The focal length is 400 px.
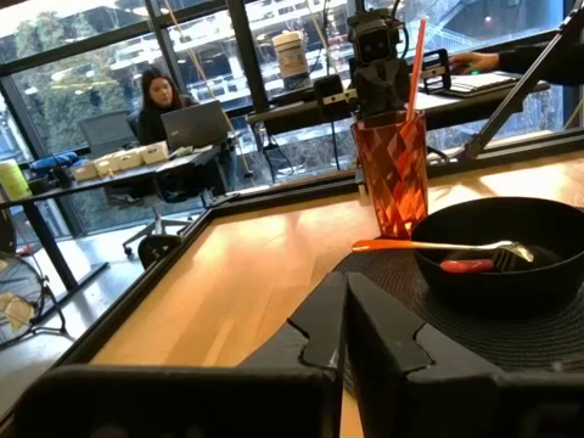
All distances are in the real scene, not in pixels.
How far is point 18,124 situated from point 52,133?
0.296m

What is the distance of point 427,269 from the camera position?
36.1 centimetres

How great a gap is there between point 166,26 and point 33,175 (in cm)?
159.1

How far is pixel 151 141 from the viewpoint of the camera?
2.579m

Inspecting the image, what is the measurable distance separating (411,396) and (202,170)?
7.864 feet

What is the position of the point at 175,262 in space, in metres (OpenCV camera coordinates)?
(-0.196, 0.073, 0.674)

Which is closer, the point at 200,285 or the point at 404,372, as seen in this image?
the point at 404,372

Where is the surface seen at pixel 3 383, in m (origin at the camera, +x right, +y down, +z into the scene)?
(-1.422, 0.813, 1.968)

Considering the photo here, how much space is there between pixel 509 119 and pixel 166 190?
2.201 m

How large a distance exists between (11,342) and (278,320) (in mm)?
2472

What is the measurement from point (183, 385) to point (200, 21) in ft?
11.810

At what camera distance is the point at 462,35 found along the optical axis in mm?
3003

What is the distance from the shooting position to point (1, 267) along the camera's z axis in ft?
7.672

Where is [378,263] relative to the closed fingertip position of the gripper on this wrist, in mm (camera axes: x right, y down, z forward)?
(94, 35, 377)

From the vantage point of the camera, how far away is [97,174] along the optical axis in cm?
231.1

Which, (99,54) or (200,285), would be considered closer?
(200,285)

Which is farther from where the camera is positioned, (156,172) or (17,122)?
(17,122)

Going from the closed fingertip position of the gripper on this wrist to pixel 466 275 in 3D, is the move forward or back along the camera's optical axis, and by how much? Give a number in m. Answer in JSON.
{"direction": "forward", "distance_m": 0.213}

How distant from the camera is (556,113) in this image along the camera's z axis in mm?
2726

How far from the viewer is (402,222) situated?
1.654 feet

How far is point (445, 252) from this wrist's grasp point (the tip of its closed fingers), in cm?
32.2

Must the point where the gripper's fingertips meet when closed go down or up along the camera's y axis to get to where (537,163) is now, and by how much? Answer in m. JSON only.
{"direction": "up", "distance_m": 0.117}

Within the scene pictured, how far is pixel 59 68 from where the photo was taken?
11.104ft

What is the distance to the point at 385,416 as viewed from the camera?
6.8 cm

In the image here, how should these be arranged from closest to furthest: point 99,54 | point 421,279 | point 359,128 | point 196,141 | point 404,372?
point 404,372 < point 421,279 < point 359,128 < point 196,141 < point 99,54

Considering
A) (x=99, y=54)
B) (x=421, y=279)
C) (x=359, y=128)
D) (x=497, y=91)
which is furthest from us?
(x=99, y=54)

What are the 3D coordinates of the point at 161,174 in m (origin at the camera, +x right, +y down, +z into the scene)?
(-0.655, -0.223, 2.005)
